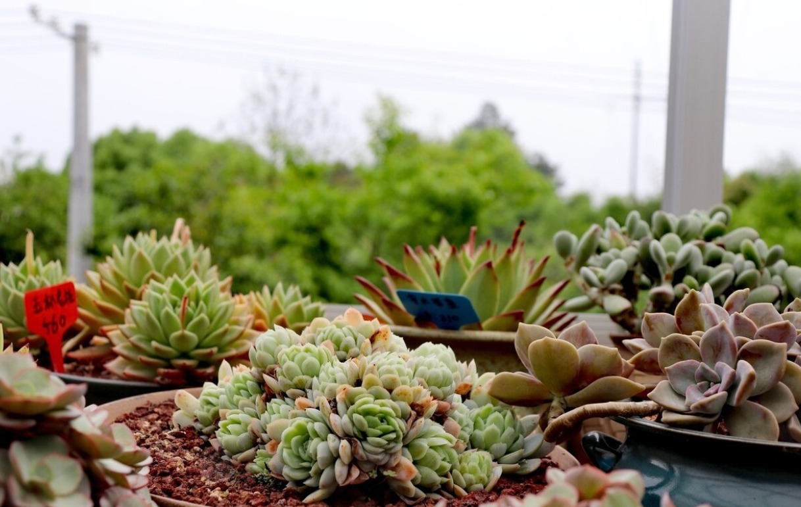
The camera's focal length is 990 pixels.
* **the green succulent rosette at pixel 180,333 len:** 10.7 cm
* **measured distance the shallow clay pot at pixel 469,345 to the green succulent rosette at pixel 180,333:** 20.3 cm
* **the terracotta pot at pixel 161,397 real-world length:** 29.6 cm
* **camera-to-shallow clay pot at pixel 469,345 distance:** 69.1 cm
